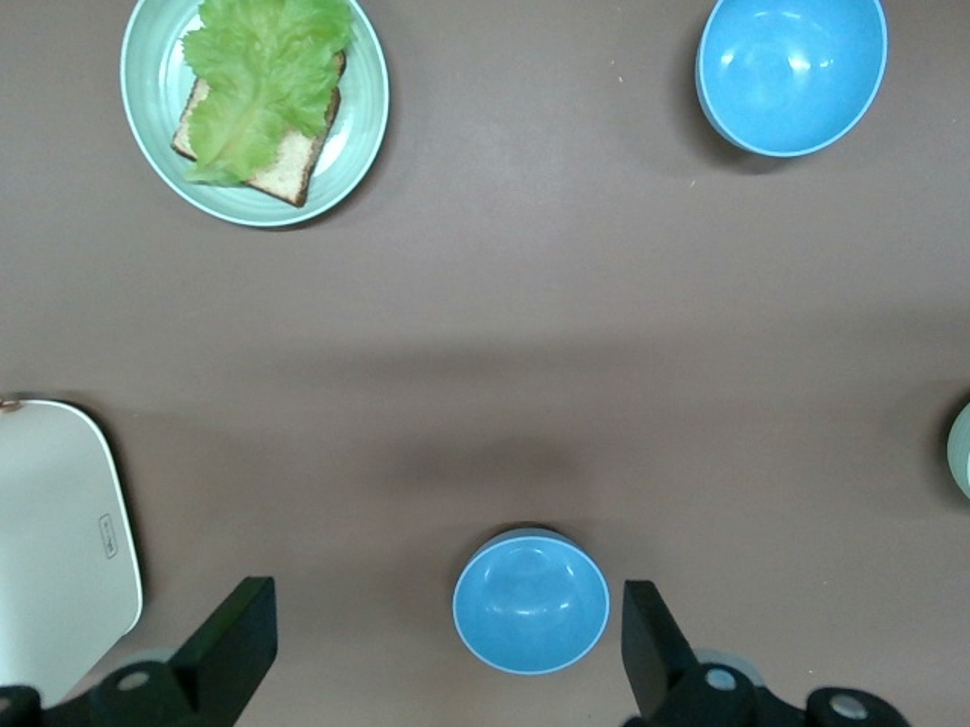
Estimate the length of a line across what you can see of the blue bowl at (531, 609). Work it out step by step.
Real span ≈ 13.2 cm
Opposite edges: (485, 661), (577, 546)
Apparent span = √((577 − 485)² + (661 − 546)²) = 147 px
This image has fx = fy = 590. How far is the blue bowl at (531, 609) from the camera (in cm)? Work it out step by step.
Depth = focal length × real span ÷ apparent span = 590 × 13.2 ÷ 147 = 53.0 cm
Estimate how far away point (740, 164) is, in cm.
47.5
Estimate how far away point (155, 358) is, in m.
0.506
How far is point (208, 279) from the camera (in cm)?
49.1
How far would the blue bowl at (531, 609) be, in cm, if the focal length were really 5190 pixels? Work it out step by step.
Depth = focal length × real span ÷ apparent span = 5190 × 13.2 ÷ 147 = 466.0 cm
